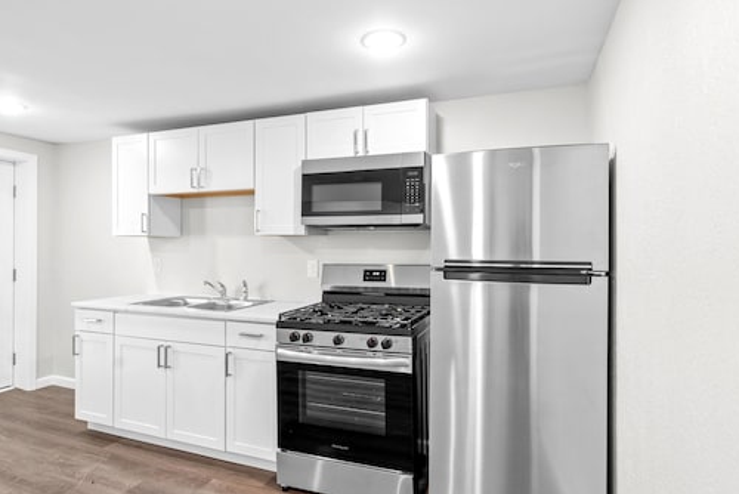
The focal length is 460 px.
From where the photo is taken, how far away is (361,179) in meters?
2.91

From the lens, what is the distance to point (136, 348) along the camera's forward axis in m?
3.22

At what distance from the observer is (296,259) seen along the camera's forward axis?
356 centimetres

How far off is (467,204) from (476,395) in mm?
892

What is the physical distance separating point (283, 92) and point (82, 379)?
8.51 ft

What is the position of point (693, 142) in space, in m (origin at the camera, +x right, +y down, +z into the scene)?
(0.78, -0.25, 1.14)

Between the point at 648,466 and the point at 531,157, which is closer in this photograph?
the point at 648,466

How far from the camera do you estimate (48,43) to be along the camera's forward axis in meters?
2.25

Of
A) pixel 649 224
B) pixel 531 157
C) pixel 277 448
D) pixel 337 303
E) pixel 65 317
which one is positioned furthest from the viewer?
pixel 65 317

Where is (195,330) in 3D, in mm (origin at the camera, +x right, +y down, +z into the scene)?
(-1152, 553, 3026)

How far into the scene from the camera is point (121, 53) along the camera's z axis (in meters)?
2.39

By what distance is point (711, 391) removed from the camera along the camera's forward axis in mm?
1050

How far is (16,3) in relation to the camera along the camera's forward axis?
187cm

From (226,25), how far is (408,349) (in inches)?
70.8

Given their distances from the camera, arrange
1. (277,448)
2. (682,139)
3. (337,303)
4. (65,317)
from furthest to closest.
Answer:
1. (65,317)
2. (337,303)
3. (277,448)
4. (682,139)

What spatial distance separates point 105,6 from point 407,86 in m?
1.67

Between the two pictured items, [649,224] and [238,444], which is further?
[238,444]

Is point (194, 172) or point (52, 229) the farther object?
point (52, 229)

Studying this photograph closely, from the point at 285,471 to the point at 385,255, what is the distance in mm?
1501

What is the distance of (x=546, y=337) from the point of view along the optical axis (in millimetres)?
2059

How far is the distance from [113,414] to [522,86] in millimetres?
3611

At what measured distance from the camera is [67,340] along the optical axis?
4.46 m

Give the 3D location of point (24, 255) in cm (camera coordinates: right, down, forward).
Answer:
(-331, 8, 432)
